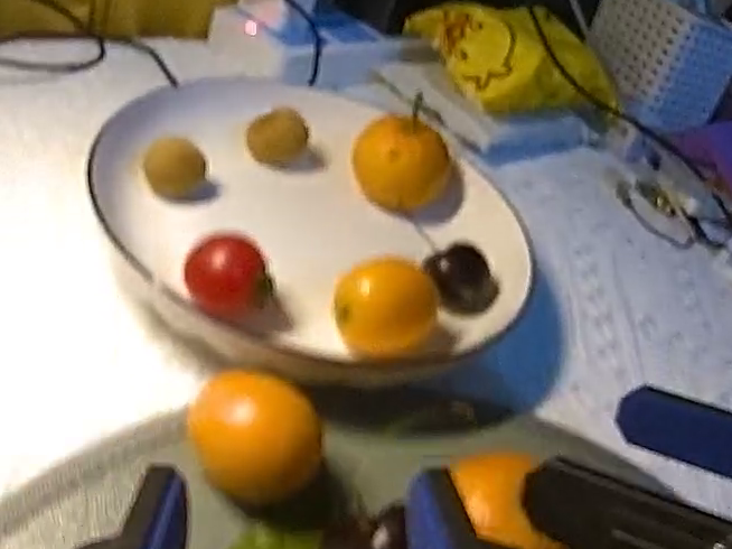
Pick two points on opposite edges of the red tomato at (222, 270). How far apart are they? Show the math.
Physical span ≈ 3.0 cm
Edge pixels: (200, 240), (254, 314)
Apparent span = √((254 − 200)² + (314 − 240)²) = 92 px
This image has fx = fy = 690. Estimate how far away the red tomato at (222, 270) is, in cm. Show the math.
Distance from the camera = focal length × physical span / apparent span = 690 × 3.0 / 92 = 22.5 cm
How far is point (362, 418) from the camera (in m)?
0.22
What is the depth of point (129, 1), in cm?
36.9
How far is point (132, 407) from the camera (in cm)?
20.2
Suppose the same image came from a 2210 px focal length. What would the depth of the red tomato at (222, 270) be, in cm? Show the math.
Distance from the camera = focal length × physical span / apparent span = 2210 × 3.0 / 92 = 72.1 cm
